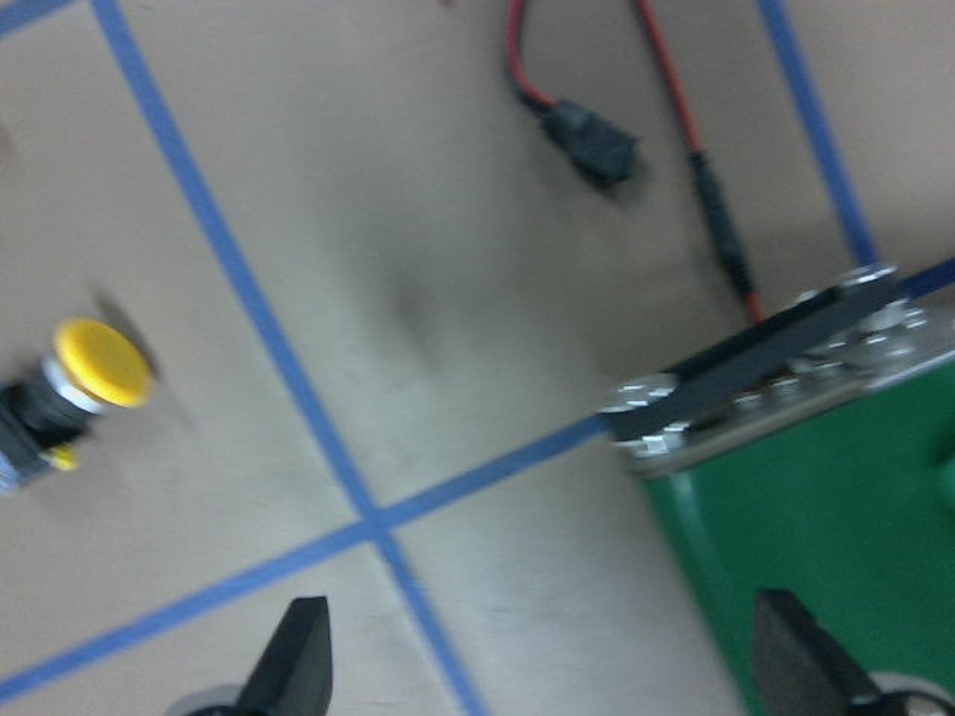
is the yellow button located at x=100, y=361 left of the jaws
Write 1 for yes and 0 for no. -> 1
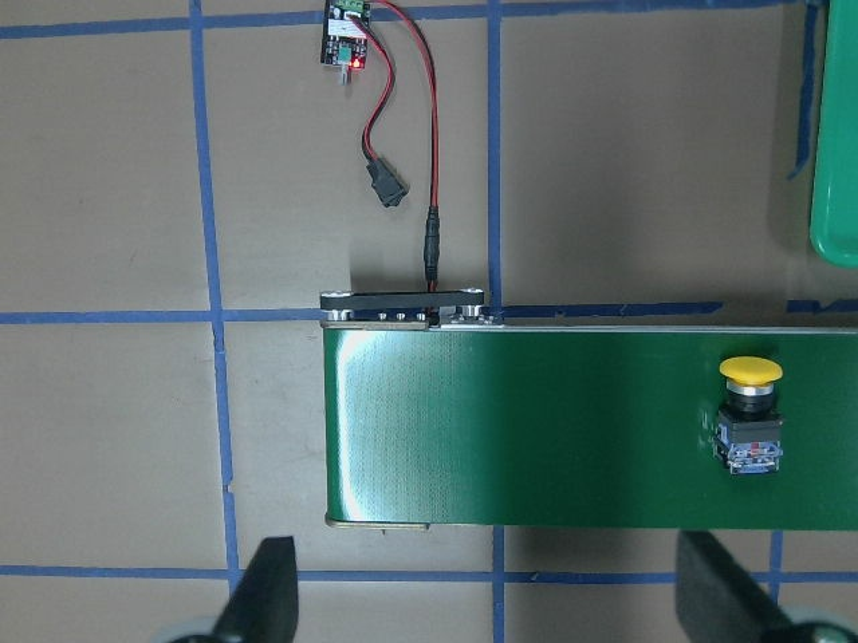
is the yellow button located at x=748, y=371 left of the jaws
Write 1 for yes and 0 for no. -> 0
